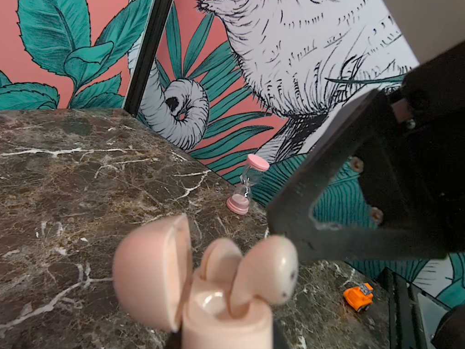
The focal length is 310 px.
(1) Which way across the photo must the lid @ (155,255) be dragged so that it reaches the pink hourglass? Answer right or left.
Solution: right
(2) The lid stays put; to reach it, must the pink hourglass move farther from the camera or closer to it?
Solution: closer
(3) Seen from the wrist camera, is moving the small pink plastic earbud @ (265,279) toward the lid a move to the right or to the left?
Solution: left
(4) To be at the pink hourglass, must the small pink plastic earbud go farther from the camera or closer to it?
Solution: farther
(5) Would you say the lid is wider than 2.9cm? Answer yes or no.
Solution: No.
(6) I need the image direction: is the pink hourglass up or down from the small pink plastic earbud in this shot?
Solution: up
